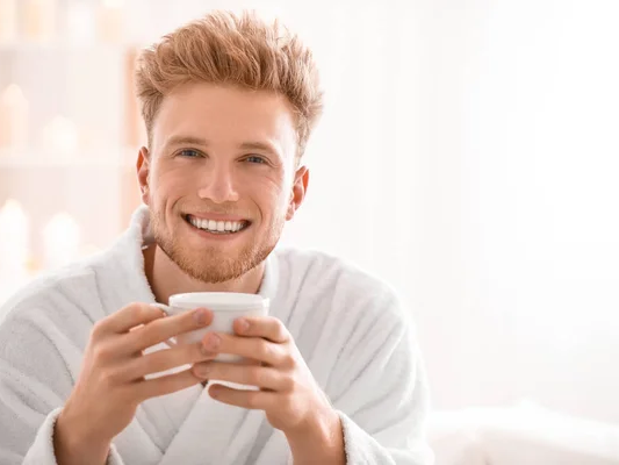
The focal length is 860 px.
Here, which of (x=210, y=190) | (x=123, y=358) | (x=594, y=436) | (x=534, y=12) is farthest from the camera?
(x=534, y=12)

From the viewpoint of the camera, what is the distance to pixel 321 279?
5.91 ft

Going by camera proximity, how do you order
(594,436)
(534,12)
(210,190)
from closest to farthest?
(210,190), (594,436), (534,12)

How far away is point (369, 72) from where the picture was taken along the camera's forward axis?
3878mm

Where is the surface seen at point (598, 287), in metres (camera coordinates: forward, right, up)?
(3.07, 1.03, -0.20)

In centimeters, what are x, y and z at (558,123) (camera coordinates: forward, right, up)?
(331, 96, 42)

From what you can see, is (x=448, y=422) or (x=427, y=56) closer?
(x=448, y=422)

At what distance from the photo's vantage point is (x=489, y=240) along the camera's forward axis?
3.59 meters

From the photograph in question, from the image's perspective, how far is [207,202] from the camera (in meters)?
1.51

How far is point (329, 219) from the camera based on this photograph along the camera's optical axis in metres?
3.90

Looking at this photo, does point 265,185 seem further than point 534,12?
No

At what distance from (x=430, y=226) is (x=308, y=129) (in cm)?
214

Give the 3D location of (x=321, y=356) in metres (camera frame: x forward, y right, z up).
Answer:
(1.70, 0.02, -0.24)

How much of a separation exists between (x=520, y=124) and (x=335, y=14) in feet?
3.34

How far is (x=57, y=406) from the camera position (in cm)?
150

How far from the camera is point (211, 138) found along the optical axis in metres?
1.49

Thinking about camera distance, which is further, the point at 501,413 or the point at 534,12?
the point at 534,12

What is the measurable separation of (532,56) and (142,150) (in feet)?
7.14

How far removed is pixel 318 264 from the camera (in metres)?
1.84

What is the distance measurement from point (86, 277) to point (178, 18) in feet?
8.24

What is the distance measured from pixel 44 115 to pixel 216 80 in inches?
107

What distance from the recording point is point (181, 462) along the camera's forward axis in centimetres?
154

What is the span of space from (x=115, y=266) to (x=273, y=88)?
17.8 inches
